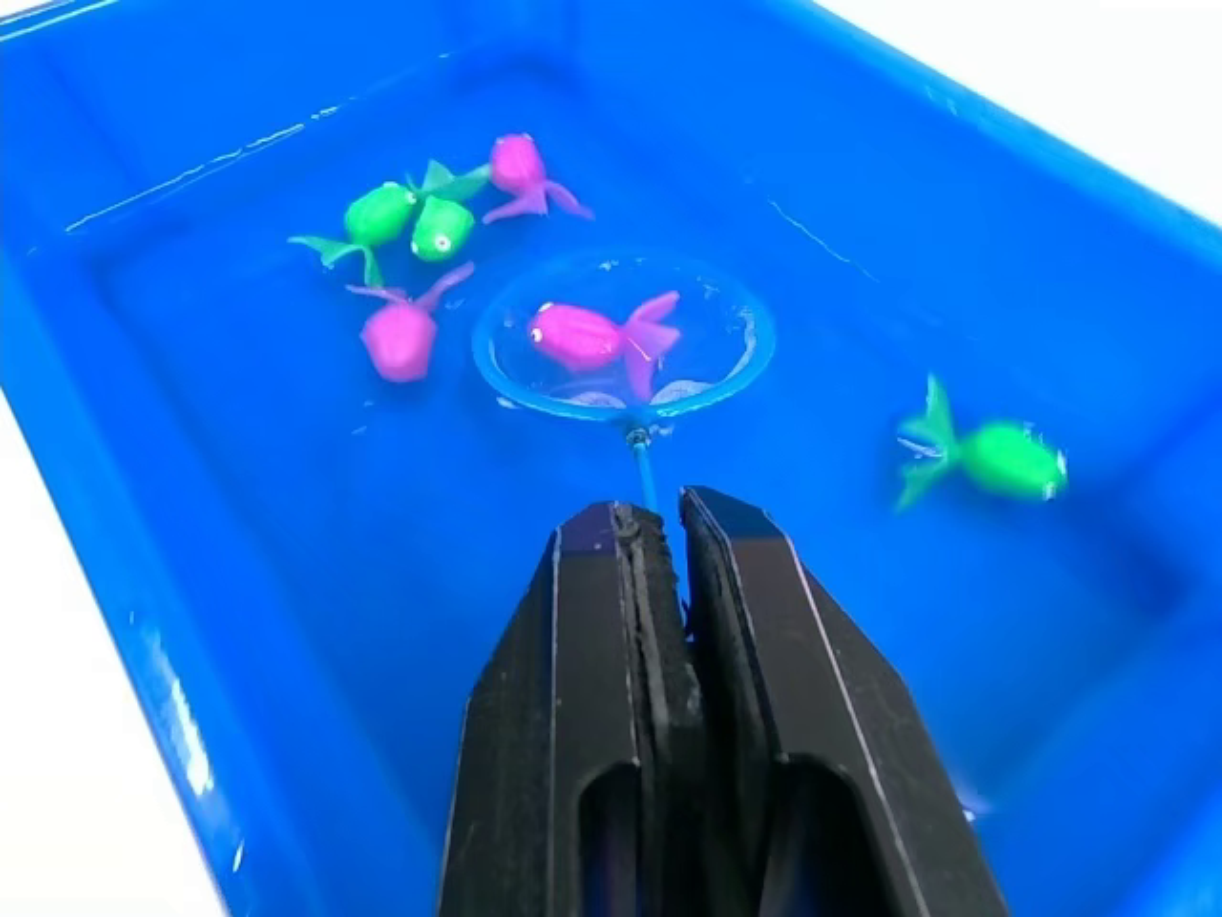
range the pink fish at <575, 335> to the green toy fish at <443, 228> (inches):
2.5
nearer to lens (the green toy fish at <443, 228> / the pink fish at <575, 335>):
pink fish
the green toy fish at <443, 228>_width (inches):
0.6
